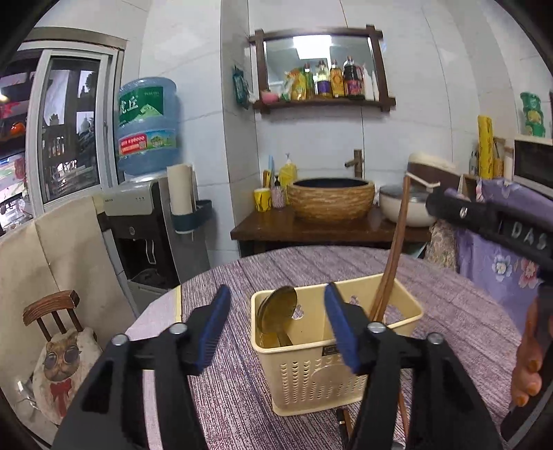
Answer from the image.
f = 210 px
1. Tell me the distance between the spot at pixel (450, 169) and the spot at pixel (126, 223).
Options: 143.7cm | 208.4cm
143.7cm
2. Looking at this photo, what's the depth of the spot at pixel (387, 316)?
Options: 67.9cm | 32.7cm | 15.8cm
32.7cm
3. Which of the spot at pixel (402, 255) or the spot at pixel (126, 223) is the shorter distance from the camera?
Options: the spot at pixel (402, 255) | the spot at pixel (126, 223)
the spot at pixel (402, 255)
